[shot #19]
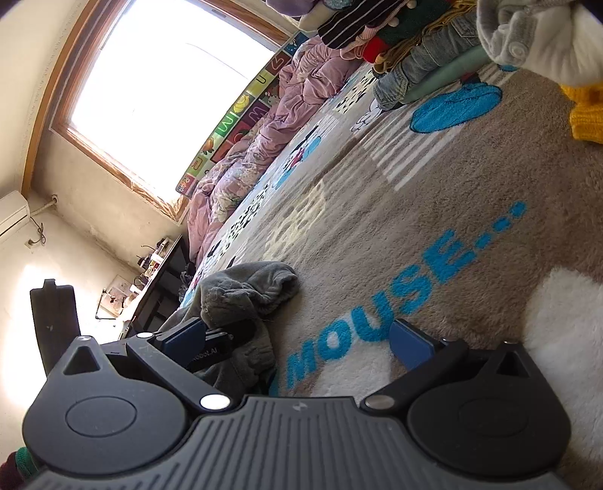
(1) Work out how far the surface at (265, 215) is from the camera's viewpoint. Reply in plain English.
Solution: The distance from the camera to the surface at (265, 215) comes out to 0.576 m.
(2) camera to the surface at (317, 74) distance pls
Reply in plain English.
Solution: The image puts the surface at (317, 74) at a depth of 1.144 m.
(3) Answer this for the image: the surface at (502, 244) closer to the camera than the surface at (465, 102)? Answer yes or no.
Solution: Yes.
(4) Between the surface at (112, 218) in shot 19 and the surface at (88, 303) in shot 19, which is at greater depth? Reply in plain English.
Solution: Of the surface at (112, 218) in shot 19 and the surface at (88, 303) in shot 19, the camera is farther from the surface at (112, 218) in shot 19.
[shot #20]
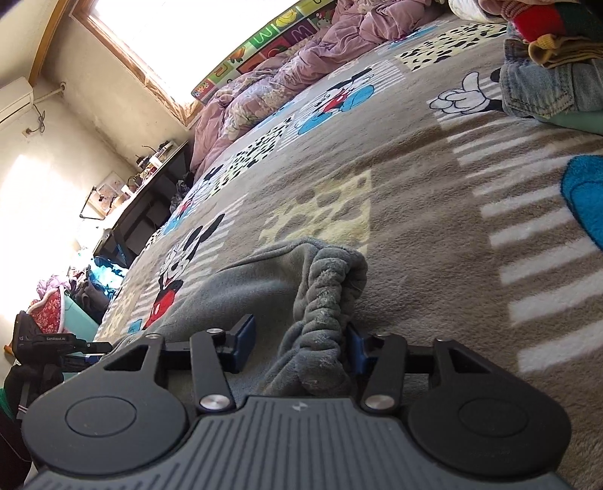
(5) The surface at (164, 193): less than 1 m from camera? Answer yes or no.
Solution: No.
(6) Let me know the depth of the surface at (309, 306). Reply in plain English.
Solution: The surface at (309, 306) has a depth from the camera of 0.125 m.
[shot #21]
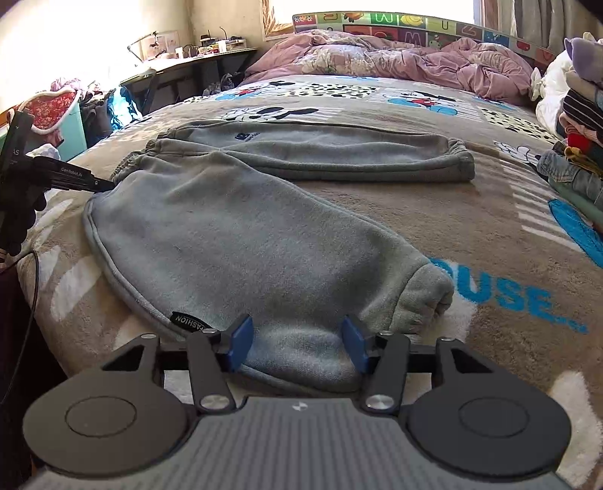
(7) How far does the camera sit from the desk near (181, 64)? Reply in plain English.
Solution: The desk near (181, 64) is at a depth of 1.218 m.
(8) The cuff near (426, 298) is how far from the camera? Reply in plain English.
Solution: The camera is separated from the cuff near (426, 298) by 0.133 m.
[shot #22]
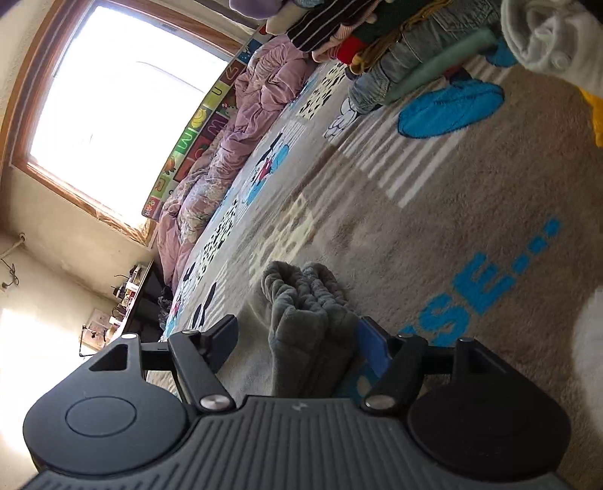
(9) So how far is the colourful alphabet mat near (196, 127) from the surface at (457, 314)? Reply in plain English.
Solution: The surface at (457, 314) lies at a distance from the colourful alphabet mat near (196, 127) of about 1.750 m.
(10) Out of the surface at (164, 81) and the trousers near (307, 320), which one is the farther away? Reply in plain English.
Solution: In this photo, of the surface at (164, 81) and the trousers near (307, 320), the more distant one is the surface at (164, 81).
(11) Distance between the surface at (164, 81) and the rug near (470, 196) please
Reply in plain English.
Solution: The straight-line distance between the surface at (164, 81) and the rug near (470, 196) is 1.826 m.
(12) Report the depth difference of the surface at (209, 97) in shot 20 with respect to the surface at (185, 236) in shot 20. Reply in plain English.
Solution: The additional distance from the camera to the surface at (209, 97) in shot 20, beyond the surface at (185, 236) in shot 20, is 0.900 m.
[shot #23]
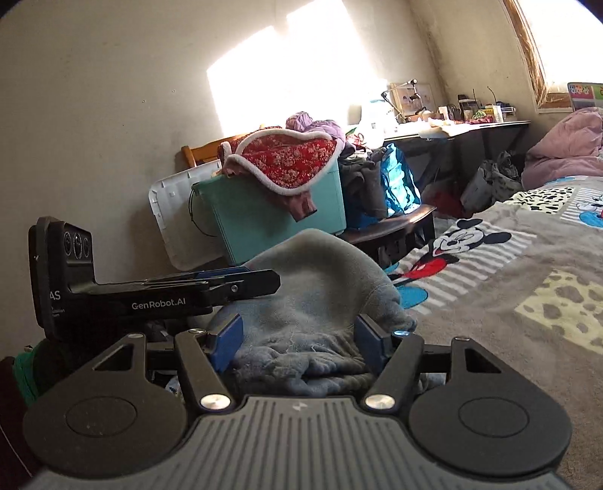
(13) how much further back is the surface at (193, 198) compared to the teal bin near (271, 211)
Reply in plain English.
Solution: Behind the teal bin near (271, 211), at a greater camera distance, sits the surface at (193, 198), by 0.159 m.
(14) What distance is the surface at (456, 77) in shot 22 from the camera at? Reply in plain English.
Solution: The surface at (456, 77) in shot 22 is at a depth of 0.192 m.
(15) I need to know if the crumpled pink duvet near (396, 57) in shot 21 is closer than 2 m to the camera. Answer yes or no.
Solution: Yes.
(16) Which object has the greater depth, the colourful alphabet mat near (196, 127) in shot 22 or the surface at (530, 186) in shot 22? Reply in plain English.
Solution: Between the colourful alphabet mat near (196, 127) in shot 22 and the surface at (530, 186) in shot 22, the one lying at greater depth is the colourful alphabet mat near (196, 127) in shot 22.
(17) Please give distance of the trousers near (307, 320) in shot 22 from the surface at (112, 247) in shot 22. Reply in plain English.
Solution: The surface at (112, 247) in shot 22 lies at a distance from the trousers near (307, 320) in shot 22 of about 2.245 m.
